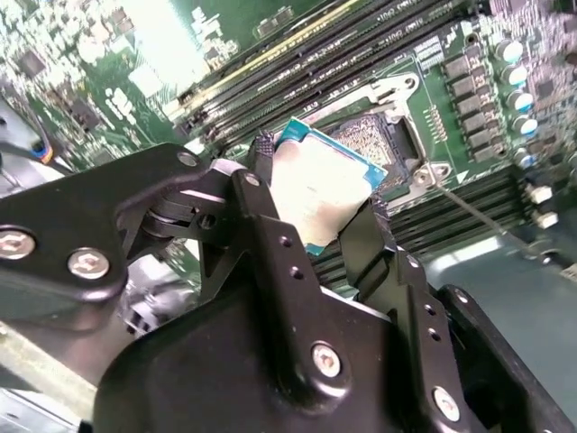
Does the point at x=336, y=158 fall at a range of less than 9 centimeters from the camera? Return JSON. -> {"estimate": false}
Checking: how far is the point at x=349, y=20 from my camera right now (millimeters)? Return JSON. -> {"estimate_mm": 161}
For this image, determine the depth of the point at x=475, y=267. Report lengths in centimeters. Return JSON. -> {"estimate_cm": 22.6}
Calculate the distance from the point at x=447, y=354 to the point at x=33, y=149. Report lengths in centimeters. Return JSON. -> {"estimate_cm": 21.3}
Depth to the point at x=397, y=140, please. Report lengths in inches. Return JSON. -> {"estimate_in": 7.6}
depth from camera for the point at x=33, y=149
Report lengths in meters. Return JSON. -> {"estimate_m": 0.189}
